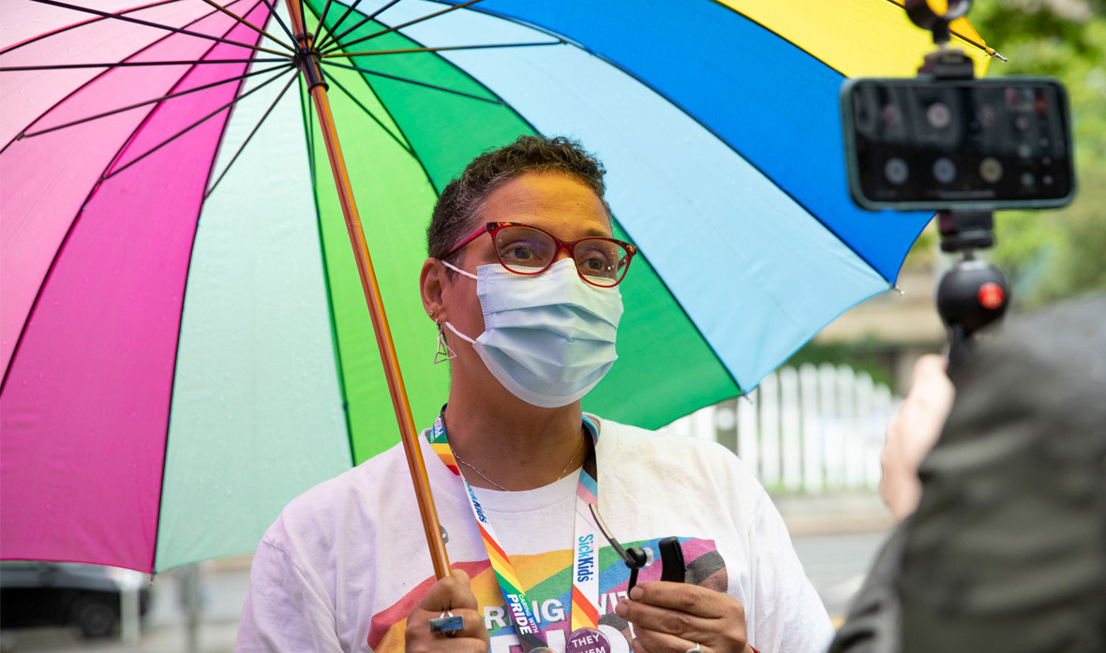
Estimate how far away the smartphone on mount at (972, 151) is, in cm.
126.7
